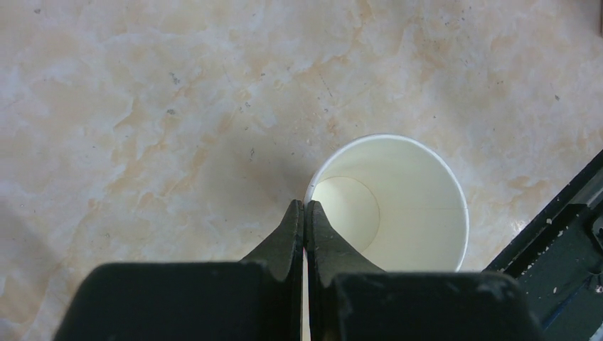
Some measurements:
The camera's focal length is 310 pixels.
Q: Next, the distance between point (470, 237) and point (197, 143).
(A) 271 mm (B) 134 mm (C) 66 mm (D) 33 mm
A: (A)
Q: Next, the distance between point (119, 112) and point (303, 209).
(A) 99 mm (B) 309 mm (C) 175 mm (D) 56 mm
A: (C)
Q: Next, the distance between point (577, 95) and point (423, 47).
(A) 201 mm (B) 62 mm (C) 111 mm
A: (A)
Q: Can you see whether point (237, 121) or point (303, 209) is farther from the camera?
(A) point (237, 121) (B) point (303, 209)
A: (A)
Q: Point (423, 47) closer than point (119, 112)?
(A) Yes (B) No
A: (B)
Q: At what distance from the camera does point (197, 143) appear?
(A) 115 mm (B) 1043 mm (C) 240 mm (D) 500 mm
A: (C)
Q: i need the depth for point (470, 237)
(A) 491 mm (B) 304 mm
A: (B)
